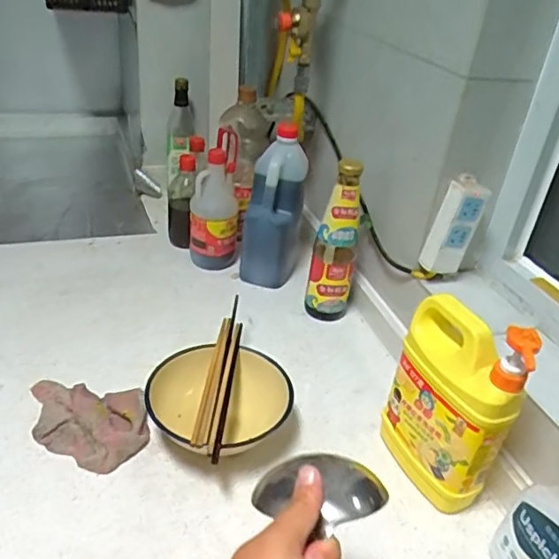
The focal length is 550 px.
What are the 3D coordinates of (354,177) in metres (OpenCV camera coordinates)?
(0.114, -0.156, 0.838)

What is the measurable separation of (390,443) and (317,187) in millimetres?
628

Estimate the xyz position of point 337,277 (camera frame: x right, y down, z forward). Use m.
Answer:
(0.095, -0.004, 0.902)

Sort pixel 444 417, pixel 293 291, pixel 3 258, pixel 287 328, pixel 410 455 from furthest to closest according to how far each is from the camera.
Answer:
pixel 3 258 → pixel 293 291 → pixel 287 328 → pixel 410 455 → pixel 444 417

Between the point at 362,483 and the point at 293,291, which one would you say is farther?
the point at 293,291

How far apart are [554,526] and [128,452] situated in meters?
0.466

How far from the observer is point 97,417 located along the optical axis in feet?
2.204

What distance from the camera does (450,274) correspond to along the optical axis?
0.838 m

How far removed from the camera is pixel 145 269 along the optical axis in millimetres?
1038

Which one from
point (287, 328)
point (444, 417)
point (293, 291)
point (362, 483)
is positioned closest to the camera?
point (362, 483)

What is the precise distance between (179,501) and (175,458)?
59mm

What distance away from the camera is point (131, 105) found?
179.1cm

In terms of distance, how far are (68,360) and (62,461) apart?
19.1cm

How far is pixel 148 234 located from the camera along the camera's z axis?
1.237 meters

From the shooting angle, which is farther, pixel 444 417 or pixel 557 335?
pixel 557 335

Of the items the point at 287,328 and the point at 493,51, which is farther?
the point at 287,328

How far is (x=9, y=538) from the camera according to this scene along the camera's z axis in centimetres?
56.8

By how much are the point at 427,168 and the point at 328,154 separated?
395 millimetres

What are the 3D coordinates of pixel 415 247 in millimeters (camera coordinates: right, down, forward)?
(203, -48, 822)

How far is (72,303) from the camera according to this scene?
942mm

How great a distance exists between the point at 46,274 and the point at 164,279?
0.242 metres

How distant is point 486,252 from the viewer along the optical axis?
0.829m

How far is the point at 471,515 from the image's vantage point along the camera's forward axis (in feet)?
2.139
